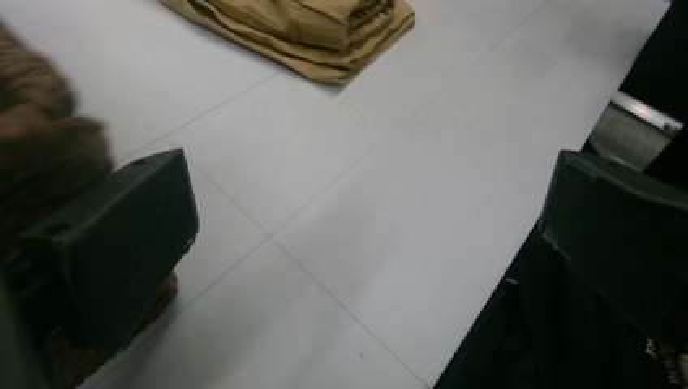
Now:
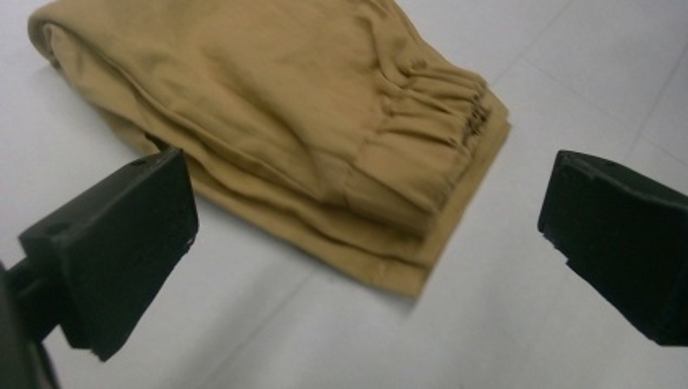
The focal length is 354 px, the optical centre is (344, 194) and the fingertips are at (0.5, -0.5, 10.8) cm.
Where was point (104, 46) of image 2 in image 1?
out of view
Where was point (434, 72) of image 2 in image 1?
out of view
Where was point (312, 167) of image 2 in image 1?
[279, 13]
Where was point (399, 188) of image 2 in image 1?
[326, 11]
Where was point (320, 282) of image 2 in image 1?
[282, 77]
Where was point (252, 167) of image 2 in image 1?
[244, 18]
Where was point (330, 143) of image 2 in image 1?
out of view
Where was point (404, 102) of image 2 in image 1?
out of view
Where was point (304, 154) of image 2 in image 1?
[275, 7]
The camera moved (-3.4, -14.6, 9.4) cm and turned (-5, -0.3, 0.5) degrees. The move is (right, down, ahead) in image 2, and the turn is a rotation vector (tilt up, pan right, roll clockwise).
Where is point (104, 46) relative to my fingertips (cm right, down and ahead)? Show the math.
In image 1: out of view, so can't triangulate
Depth by eye ≈ 16.0 cm
Right of the camera ≈ -11.0 cm
Down from the camera ≈ -6.8 cm
Offset = (right, down, depth) - fingertips = (-11.0, -6.8, 16.0) - (0.5, -0.5, 10.8) = (-11.5, -6.3, 5.2) cm
Would closing now pinch that exact spot? no
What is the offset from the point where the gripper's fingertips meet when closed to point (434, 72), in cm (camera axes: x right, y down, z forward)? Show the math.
In image 1: out of view, so can't triangulate
Depth by eye ≈ 17.5 cm
Right of the camera = (x - centre x) · depth / focal length = (434 - 344) · 17.5 / 354 = 4.4 cm
Down from the camera = (y - centre y) · depth / focal length = (72 - 194) · 17.5 / 354 = -6.0 cm
Offset = (right, down, depth) - fingertips = (4.4, -6.0, 17.5) - (0.5, -0.5, 10.8) = (3.9, -5.5, 6.7) cm
Would closing now pinch that exact spot? no
